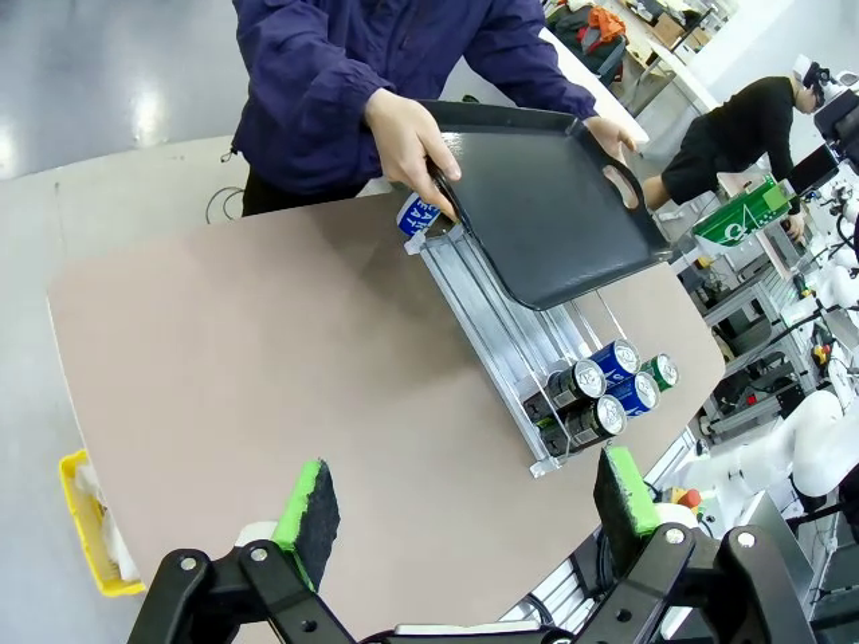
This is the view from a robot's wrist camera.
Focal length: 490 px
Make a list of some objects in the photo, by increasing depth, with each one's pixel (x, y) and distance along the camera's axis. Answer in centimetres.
black can: [603, 419], 55.7 cm
black can: [583, 381], 57.0 cm
blue can: [638, 395], 58.4 cm
blue can: [619, 360], 59.6 cm
green can: [661, 366], 63.2 cm
metal can rack: [518, 346], 71.1 cm
yellow plastic bin: [87, 514], 90.4 cm

